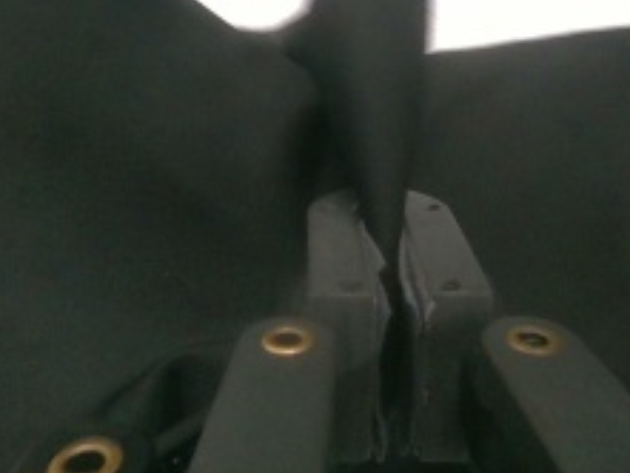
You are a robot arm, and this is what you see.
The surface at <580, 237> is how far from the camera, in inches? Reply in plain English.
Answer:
The surface at <580, 237> lies at roughly 9.3 in from the camera.
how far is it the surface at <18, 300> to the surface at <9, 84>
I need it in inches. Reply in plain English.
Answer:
The distance from the surface at <18, 300> to the surface at <9, 84> is 3.2 in.
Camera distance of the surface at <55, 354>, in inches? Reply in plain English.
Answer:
The surface at <55, 354> appears at a camera distance of 6.8 in.
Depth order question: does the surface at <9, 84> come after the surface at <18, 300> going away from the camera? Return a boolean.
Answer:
true
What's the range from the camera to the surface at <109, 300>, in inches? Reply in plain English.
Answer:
Seen from the camera, the surface at <109, 300> lies at a depth of 7.3 in.
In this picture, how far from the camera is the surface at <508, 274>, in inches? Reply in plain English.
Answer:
The surface at <508, 274> has a depth from the camera of 8.8 in.
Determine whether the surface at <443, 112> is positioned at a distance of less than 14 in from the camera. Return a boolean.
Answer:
true
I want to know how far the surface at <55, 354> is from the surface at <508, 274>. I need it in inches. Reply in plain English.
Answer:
Taking depth into account, the surface at <55, 354> and the surface at <508, 274> are 6.0 in apart.
